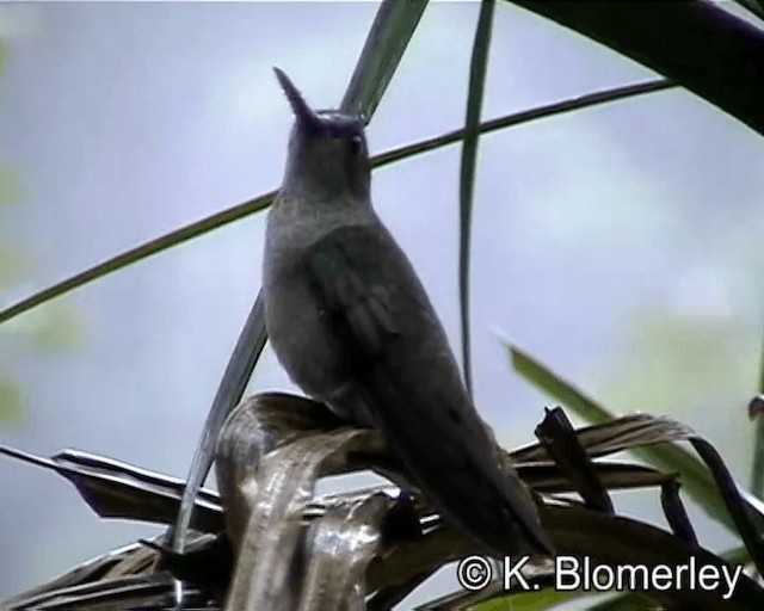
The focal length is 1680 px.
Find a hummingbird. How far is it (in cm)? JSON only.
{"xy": [377, 333], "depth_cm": 35.5}
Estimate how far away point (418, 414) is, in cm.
33.4
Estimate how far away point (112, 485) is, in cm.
32.6
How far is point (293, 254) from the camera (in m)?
0.381
